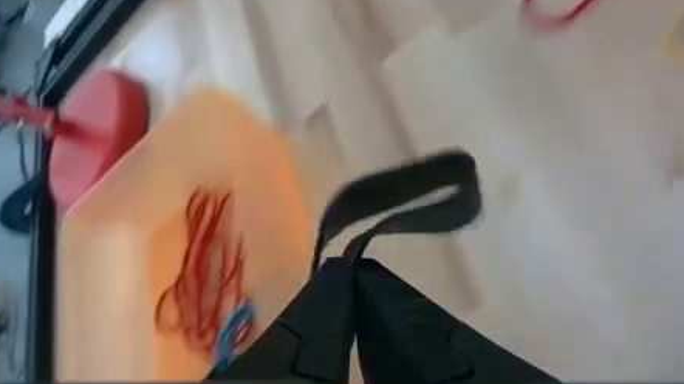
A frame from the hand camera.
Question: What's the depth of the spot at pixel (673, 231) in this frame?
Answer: It's 0.194 m away.

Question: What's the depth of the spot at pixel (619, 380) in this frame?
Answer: It's 0.192 m away.

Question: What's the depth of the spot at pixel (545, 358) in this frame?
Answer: It's 0.208 m away.

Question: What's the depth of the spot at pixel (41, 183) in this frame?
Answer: It's 0.527 m away.

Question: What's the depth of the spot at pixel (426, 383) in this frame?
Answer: It's 0.060 m away.

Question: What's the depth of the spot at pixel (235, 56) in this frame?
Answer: It's 0.397 m away.

